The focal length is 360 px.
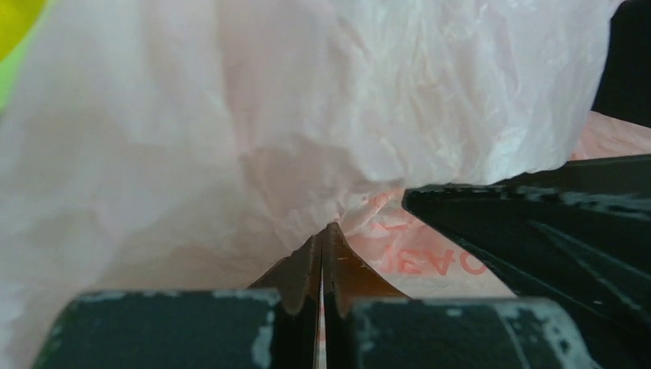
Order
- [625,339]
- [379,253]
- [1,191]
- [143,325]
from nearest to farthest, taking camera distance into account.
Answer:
[143,325]
[625,339]
[1,191]
[379,253]

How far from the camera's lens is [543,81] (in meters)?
0.15

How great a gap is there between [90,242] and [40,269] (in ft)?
0.07

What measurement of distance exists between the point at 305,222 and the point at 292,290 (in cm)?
10.2

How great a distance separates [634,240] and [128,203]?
166mm

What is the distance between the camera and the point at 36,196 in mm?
140

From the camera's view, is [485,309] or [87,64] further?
[87,64]

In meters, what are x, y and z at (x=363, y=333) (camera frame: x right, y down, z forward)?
(0.003, 0.013, 0.032)

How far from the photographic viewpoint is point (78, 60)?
0.473 feet

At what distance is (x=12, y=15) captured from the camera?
0.12 m

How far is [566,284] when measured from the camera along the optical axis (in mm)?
90

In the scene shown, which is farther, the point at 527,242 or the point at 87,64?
the point at 87,64

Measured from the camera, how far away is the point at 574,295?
9.0 cm

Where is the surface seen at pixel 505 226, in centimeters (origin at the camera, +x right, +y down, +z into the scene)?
(4.5, 1.1, 9.0)

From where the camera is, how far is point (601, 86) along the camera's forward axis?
0.436ft

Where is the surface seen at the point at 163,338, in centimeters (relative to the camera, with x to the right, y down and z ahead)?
(-1.4, 1.3, 3.1)

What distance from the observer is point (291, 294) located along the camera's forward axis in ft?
0.25

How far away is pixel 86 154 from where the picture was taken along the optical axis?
146mm

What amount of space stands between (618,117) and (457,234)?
3.62 inches

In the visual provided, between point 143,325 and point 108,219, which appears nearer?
point 143,325

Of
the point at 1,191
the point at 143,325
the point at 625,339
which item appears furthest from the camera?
the point at 1,191

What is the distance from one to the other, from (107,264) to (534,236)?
0.510 feet

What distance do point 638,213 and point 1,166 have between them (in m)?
0.20
